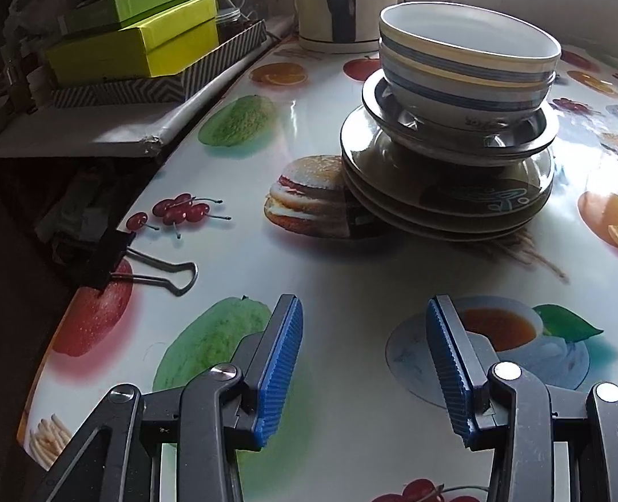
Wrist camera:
Question: Report the depth value at the point at (398, 305). Use cm. Use a full sentence.
Answer: Relative to the camera, the point at (398, 305) sits at a depth of 18.1 cm.

Question: Is it the point at (596, 383) or the point at (265, 44) that's closer to the camera? Use a full sentence.
Answer: Checking the point at (596, 383) against the point at (265, 44), the one with less depth is the point at (596, 383).

Question: Tell me if the point at (140, 151) is farther away than the point at (122, 105).
Answer: No

